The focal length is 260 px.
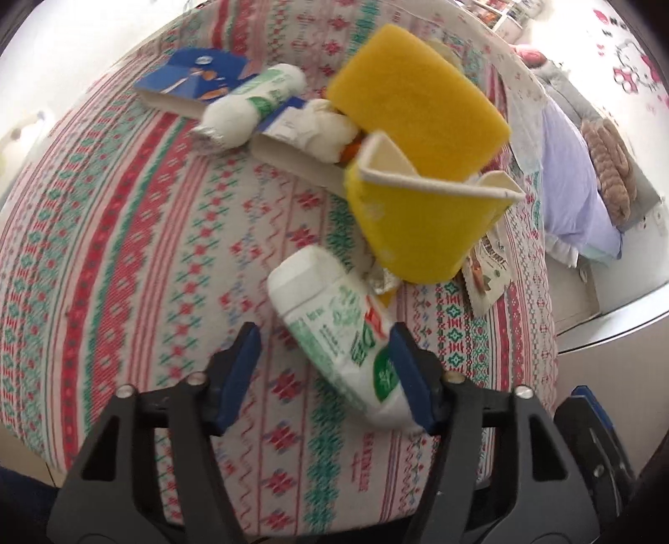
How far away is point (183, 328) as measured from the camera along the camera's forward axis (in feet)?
0.39

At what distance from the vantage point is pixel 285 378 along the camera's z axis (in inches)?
4.97

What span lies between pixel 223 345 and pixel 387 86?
0.16 meters

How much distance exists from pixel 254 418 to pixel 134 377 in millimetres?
68

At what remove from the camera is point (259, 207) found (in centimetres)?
15.9

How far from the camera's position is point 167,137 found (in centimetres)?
15.6

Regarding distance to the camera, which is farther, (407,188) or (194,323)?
(194,323)

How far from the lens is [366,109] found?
116mm

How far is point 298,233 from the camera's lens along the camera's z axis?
0.527ft

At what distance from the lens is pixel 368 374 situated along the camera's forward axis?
109 mm

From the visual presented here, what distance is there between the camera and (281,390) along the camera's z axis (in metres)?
0.12

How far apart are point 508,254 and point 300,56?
299 millimetres

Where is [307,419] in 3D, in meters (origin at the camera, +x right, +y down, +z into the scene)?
(-0.009, 0.084, 0.121)

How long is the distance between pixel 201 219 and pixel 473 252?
0.21 metres

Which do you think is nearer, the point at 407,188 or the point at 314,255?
the point at 407,188

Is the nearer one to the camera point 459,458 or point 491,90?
point 459,458

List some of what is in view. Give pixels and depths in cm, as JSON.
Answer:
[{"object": "patterned cloth", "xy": [126, 251], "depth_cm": 12.0}, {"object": "white tube", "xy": [340, 335], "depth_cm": 11.3}, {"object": "squashed yellow bowl", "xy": [411, 222], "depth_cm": 10.9}]

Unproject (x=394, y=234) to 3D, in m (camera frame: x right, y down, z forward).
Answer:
(0.034, -0.014, 0.119)
